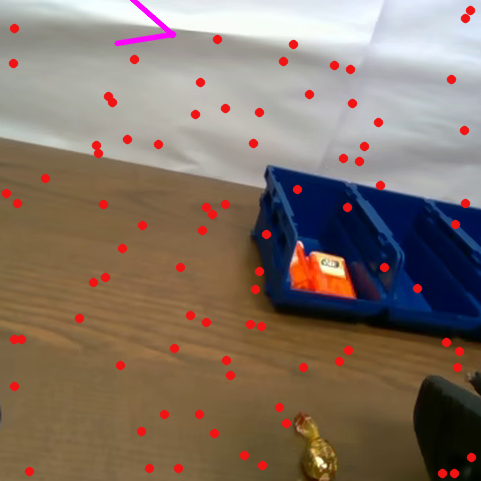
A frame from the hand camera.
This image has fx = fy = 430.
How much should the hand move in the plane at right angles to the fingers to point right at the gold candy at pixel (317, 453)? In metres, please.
right: 0.067, down: 0.164
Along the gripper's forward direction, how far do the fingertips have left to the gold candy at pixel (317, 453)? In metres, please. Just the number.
0.115
